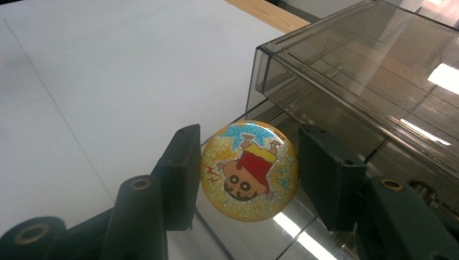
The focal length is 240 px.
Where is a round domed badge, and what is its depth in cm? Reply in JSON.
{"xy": [249, 165], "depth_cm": 8.6}
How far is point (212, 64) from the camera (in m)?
0.289
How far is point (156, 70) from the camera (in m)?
0.278
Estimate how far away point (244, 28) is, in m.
0.346
